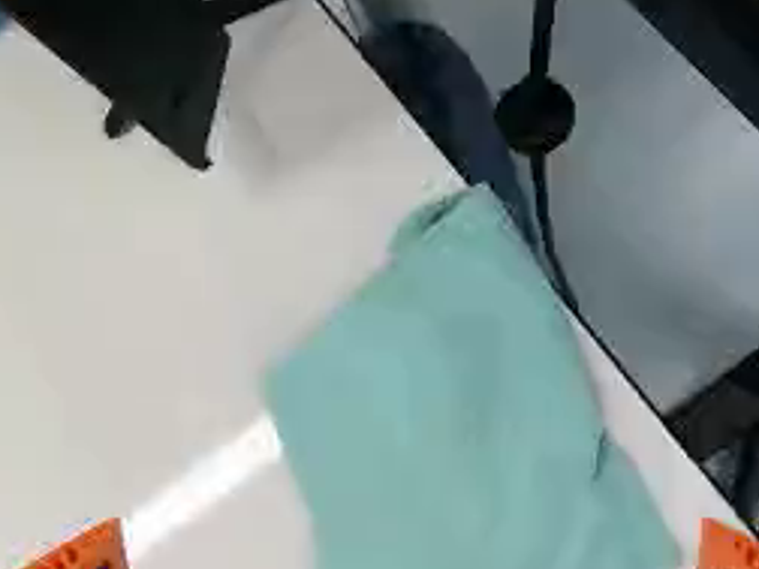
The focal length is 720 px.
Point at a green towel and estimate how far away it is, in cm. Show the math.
Pixel: (489, 537)
Edge pixels: (314, 529), (591, 398)
Size in pixels = √((591 − 314)² + (529 − 398)²) = 306 px
Real size ≈ 16.3 cm
Depth = focal length × real size / size in pixels = 720 × 16.3 / 306 = 38.4 cm
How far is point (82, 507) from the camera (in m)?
0.428
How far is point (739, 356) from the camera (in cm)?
111.3
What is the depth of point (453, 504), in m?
0.366
